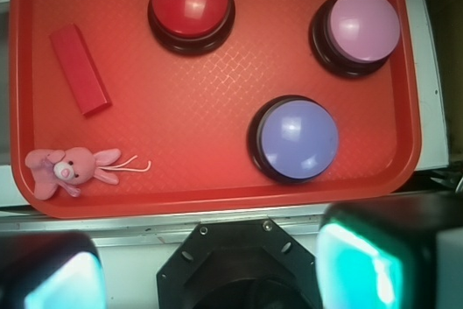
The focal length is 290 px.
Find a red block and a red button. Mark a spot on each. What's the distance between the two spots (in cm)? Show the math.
Red block: at (79, 70), depth: about 27.9 cm
Red button: at (192, 7), depth: about 26.2 cm
Gap in the image plane: about 12.4 cm
Depth gap = 27.9 - 26.2 = 1.7 cm
Straight-line distance = sqrt(gap in the image plane^2 + depth gap^2) = sqrt(12.4^2 + 1.7^2) = 12.5 cm
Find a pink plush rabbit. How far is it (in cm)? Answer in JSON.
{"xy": [66, 169], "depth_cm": 25.5}
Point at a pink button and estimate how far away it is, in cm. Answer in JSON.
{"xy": [359, 30], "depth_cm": 26.6}
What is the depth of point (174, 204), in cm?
27.2
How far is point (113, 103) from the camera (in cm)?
28.7
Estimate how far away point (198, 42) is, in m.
0.278
